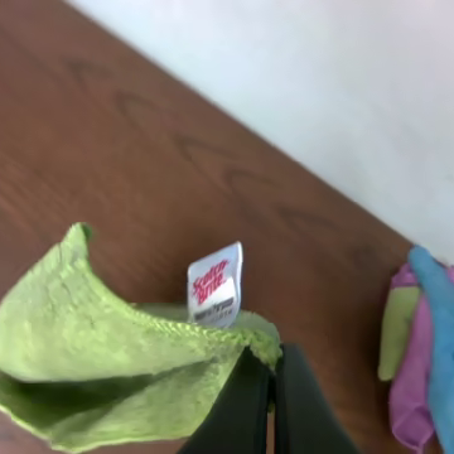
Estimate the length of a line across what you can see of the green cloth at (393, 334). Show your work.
Actual span ~ 14.0 cm
Opposite edges: (381, 380), (406, 287)
Span in pixels = sqrt((406 - 381)**2 + (380 - 287)**2) = 96 px
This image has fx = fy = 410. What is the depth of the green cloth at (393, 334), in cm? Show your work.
Distance = focal length * actual span / span in pixels = 410 * 14.0 / 96 = 59.8 cm
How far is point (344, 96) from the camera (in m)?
0.608
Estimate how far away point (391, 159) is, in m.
0.652
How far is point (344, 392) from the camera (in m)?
0.566
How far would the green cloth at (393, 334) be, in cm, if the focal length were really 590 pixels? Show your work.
Distance = focal length * actual span / span in pixels = 590 * 14.0 / 96 = 86.0 cm
